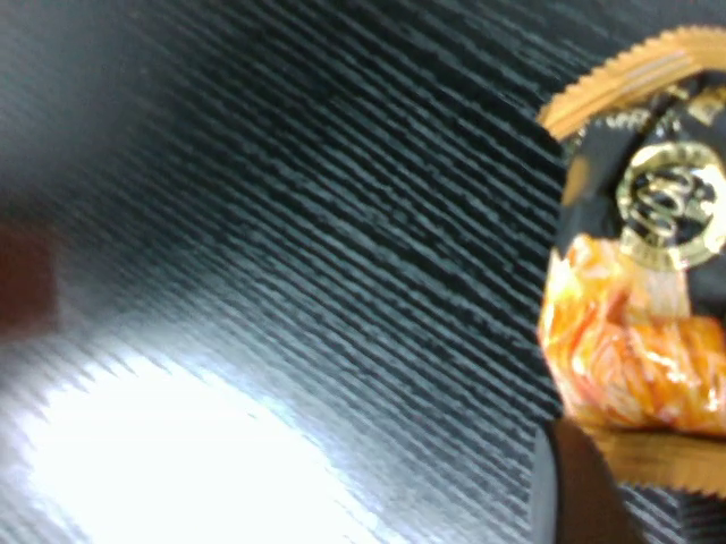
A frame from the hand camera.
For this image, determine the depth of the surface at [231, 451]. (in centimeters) 16.5
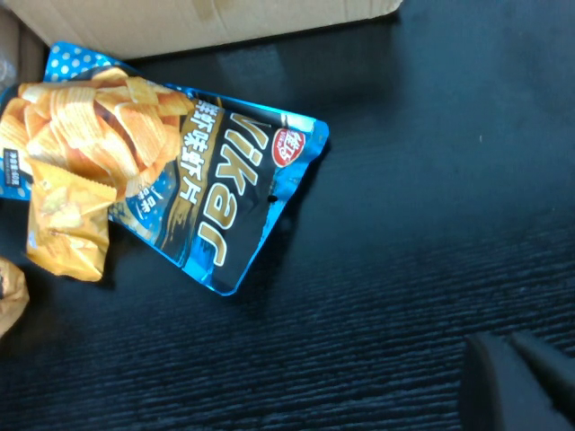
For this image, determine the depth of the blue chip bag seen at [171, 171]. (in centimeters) 37.6
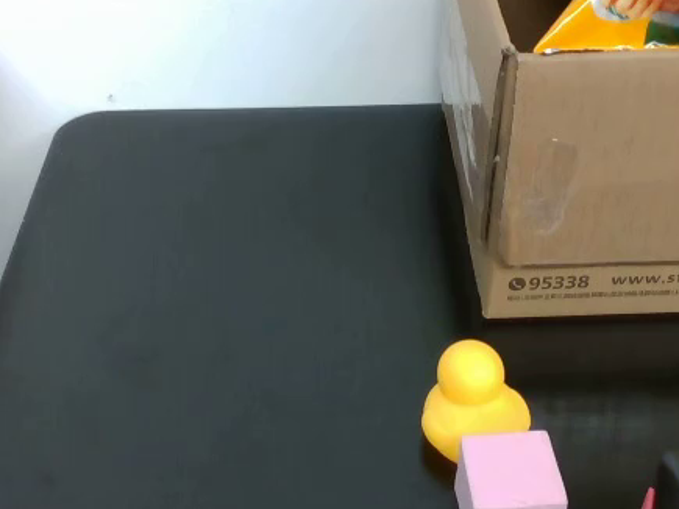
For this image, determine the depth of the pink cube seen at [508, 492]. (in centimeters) 35.4
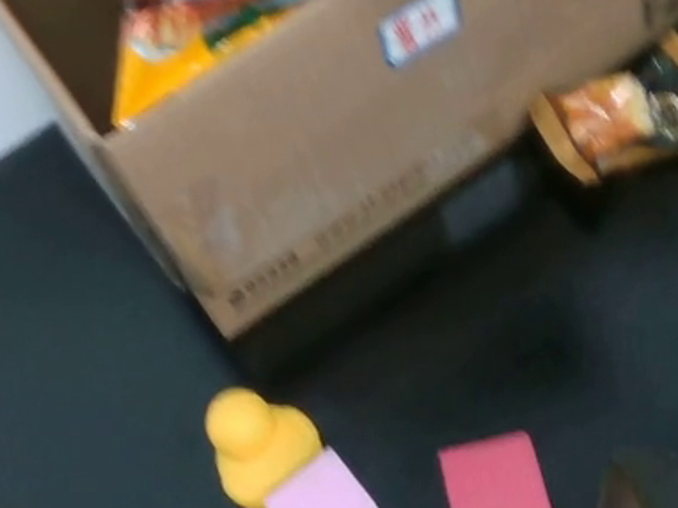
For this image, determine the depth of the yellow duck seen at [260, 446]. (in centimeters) 45.1
